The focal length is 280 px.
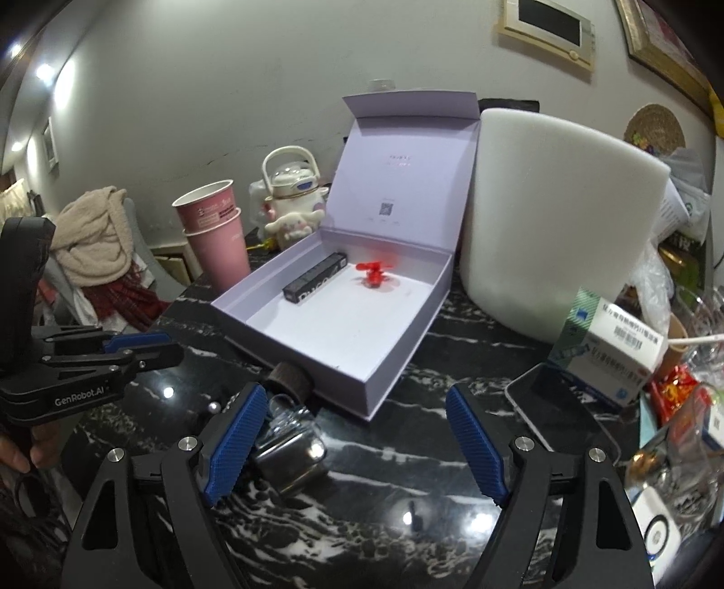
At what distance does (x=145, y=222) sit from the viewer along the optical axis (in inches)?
35.65

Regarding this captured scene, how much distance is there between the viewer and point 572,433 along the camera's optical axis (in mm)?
187

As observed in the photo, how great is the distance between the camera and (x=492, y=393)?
24.6cm

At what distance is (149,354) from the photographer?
0.150 meters

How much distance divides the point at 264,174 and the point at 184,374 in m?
0.326

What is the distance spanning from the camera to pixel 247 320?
1.191 ft

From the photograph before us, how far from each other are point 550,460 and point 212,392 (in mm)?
312

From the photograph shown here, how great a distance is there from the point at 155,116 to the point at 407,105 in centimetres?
86.8

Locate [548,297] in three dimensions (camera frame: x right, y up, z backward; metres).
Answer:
(0.210, 0.012, -0.254)

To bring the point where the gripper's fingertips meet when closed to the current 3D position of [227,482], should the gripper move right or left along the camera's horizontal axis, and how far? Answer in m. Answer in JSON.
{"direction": "left", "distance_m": 0.041}

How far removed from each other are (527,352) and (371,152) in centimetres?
37.1

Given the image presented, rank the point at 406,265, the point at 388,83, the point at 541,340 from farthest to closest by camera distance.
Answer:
the point at 388,83
the point at 406,265
the point at 541,340

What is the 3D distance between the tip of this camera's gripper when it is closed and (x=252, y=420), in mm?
53

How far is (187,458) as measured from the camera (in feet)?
0.206

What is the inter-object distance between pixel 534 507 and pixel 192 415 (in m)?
0.312

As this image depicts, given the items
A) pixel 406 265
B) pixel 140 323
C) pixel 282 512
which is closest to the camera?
pixel 282 512

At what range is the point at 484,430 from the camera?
0.258 feet

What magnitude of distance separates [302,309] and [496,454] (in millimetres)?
328

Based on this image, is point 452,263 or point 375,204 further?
point 375,204

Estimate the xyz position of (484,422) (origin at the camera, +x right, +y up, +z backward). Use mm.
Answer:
(43, -39, -82)

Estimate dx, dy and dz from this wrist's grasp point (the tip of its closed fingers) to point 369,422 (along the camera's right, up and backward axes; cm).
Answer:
(1.1, -6.6, -11.0)

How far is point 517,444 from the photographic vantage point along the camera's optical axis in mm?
69

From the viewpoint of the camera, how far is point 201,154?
66.4 cm

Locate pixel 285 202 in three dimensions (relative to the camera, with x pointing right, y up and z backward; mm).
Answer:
(-114, 169, -412)

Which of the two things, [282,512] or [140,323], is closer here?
[282,512]

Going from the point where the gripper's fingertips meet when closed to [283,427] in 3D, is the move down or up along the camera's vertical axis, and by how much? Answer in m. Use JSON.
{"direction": "down", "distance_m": 0.063}

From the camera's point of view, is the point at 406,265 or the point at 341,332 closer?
the point at 341,332
